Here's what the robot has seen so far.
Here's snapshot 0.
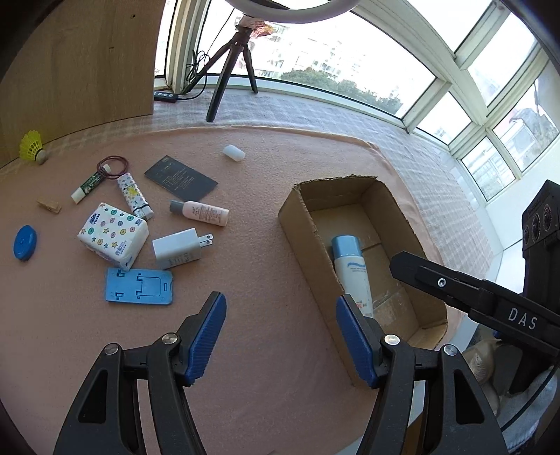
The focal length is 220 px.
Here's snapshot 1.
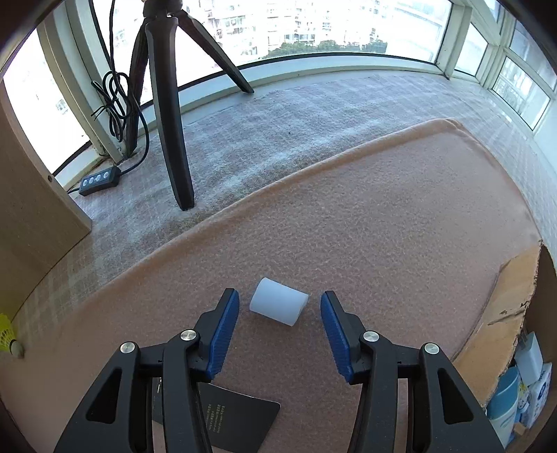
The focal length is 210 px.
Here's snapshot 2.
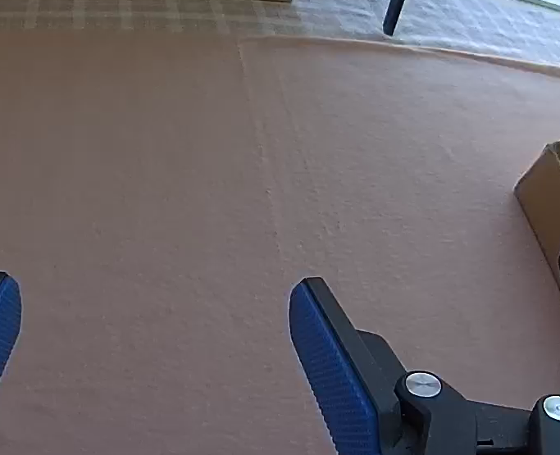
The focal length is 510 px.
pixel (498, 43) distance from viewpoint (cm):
62.0
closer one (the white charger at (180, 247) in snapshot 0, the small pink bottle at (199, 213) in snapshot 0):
white charger
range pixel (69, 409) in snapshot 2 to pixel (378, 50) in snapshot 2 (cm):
45.2
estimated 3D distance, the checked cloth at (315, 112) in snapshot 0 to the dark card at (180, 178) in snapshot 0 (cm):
40.7
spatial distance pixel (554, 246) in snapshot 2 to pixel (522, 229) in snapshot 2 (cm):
3.7
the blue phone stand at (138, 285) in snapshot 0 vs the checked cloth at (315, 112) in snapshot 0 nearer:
blue phone stand
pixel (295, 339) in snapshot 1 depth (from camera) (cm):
10.7
